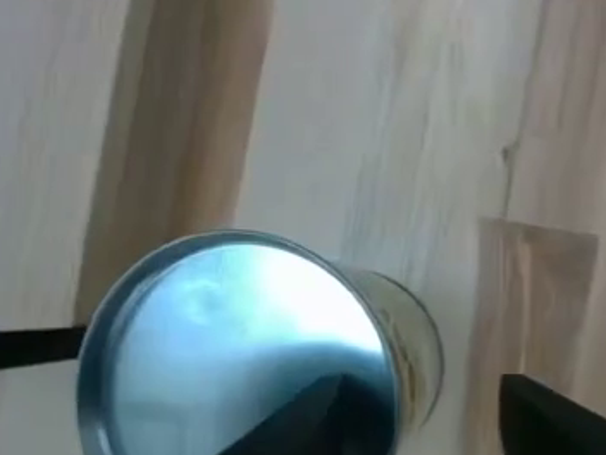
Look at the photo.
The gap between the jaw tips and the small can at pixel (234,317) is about 0.04 metres.
